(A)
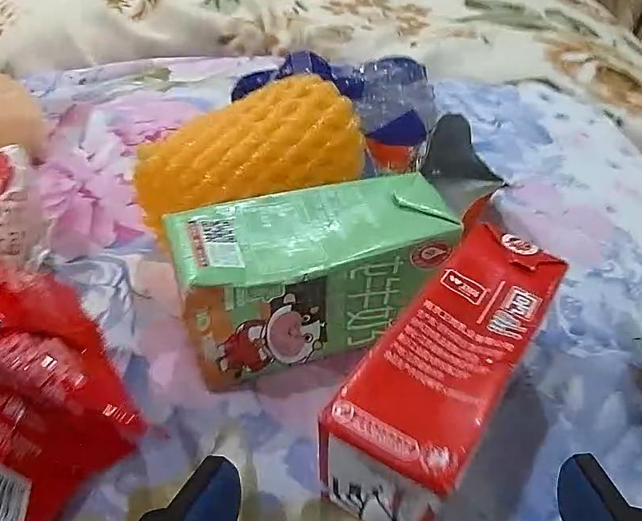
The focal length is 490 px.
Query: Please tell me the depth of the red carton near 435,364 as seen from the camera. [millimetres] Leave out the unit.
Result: 107
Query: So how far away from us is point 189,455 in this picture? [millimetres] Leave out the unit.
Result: 131
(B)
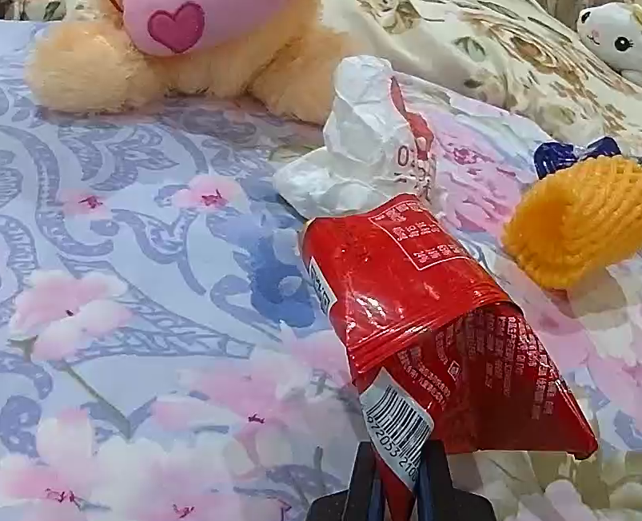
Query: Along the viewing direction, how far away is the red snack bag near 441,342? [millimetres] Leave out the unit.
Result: 102
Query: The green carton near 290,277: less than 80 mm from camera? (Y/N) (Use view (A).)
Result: N.
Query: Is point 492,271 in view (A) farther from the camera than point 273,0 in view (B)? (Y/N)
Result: N.
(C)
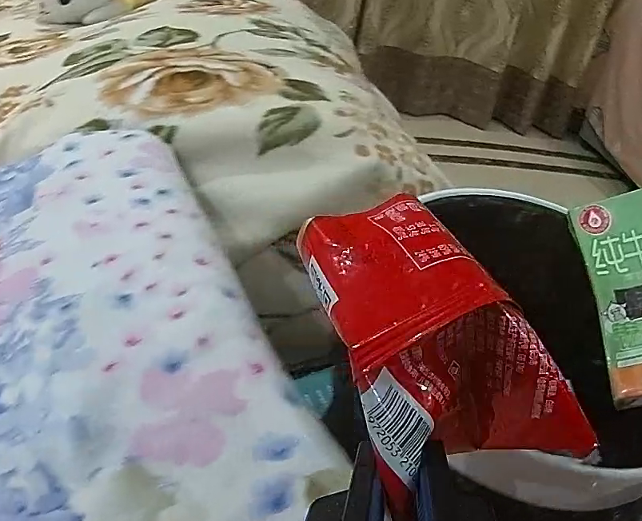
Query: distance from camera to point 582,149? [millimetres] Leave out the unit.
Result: 1771
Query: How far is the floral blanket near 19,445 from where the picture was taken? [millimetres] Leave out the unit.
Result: 173
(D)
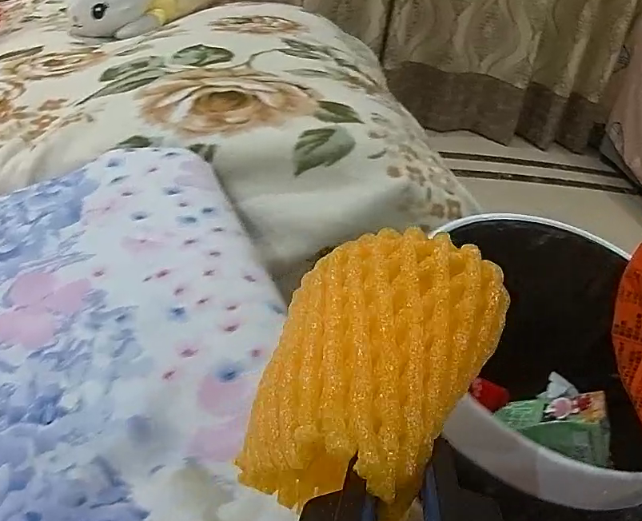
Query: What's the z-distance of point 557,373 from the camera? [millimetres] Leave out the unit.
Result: 322
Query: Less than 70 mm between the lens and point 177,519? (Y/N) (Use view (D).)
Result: N.
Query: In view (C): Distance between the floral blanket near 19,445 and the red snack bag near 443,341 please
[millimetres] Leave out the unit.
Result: 183
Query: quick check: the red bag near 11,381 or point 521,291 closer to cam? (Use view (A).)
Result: red bag near 11,381
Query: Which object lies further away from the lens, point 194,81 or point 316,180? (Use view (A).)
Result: point 194,81
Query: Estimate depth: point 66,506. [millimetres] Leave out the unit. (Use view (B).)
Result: 105
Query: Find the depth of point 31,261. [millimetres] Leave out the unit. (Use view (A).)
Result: 159
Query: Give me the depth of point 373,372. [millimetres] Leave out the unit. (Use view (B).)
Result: 99
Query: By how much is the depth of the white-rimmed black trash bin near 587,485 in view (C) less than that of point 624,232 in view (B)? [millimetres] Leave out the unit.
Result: 46
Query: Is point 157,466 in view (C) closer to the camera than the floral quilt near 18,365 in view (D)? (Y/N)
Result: Y.
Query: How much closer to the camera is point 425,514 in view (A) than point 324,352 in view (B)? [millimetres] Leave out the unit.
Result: 65
